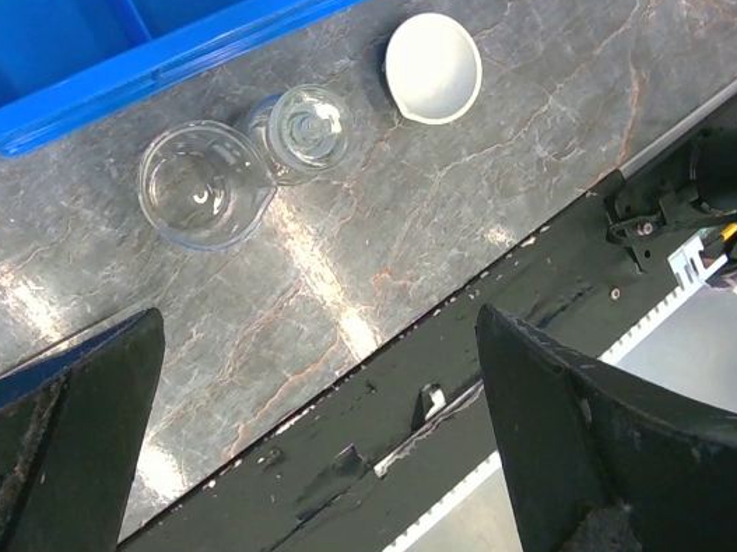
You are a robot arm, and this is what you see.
Are the robot's fingers to the right of the white domed dish at (434, 63)?
Answer: No.
Please indicate whether the blue tray at (20, 27) is to the left or right of the robot's gripper in the image.
Answer: left
